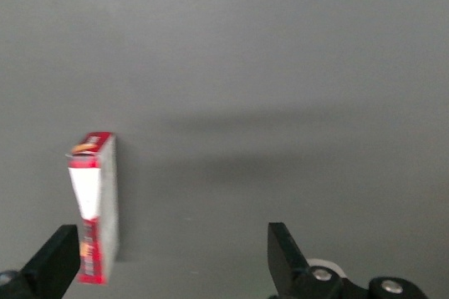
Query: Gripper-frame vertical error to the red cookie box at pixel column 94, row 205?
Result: down 11.1cm
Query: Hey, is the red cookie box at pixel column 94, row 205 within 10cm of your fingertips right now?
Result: no
